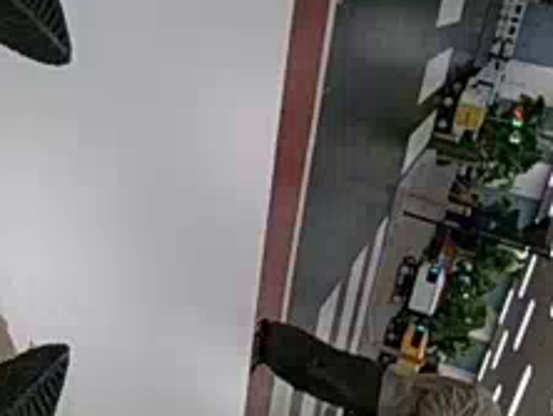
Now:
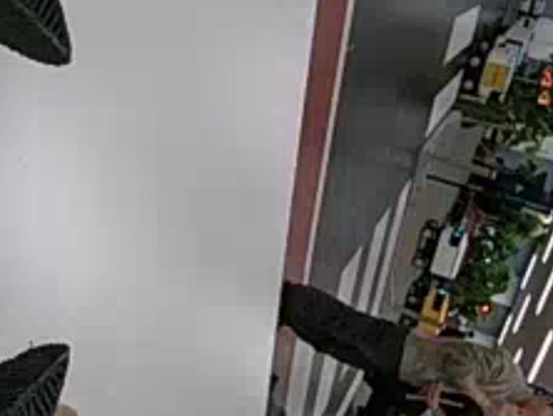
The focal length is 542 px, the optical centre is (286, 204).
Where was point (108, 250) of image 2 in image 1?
[90, 290]
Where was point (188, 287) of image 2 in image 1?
[163, 324]
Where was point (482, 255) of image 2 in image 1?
[459, 290]
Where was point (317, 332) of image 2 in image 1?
[296, 371]
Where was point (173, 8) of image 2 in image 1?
[152, 74]
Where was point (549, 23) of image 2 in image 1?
[518, 65]
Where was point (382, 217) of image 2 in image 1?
[360, 254]
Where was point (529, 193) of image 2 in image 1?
[503, 229]
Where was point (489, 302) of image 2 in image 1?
[467, 338]
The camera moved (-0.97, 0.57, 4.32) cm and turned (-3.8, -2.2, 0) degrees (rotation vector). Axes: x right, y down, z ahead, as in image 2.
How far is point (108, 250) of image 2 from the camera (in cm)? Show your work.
In image 1: (90, 290)
Lens distortion: small
With the camera's turn undone = (90, 290) rotated by (3.8, 2.2, 0) degrees = (115, 253)
Shift in x = 115 - 108 = 7 px, too small to triangulate
Depth ≈ 37.4 cm
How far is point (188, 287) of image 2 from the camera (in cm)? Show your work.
In image 1: (163, 324)
Lens distortion: small
With the camera's turn undone = (163, 324) rotated by (3.8, 2.2, 0) degrees = (186, 286)
Shift in x = 186 - 188 = -2 px, too small to triangulate
Depth ≈ 49.7 cm
